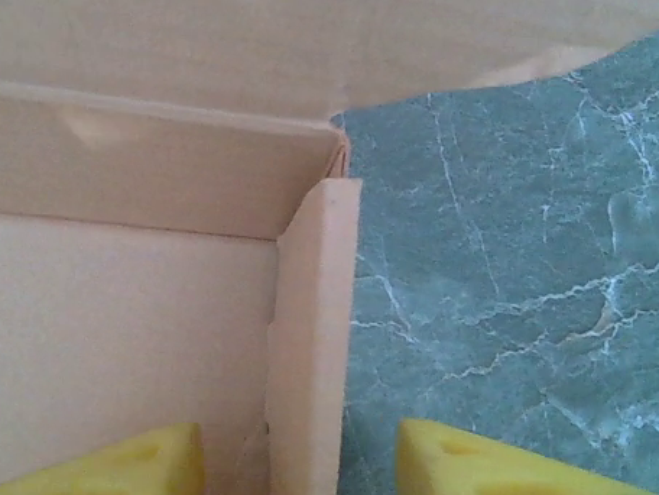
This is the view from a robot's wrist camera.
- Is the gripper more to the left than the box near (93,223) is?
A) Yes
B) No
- B) No
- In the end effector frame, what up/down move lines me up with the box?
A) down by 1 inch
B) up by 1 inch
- B) up by 1 inch
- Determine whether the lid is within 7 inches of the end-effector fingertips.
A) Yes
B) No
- A) Yes
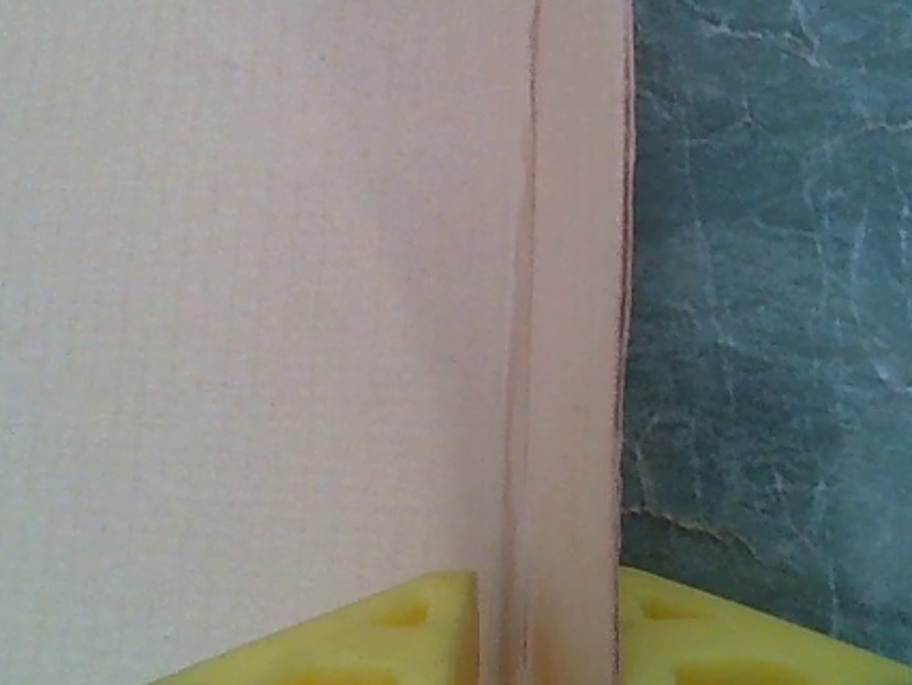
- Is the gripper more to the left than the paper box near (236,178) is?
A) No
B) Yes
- A) No
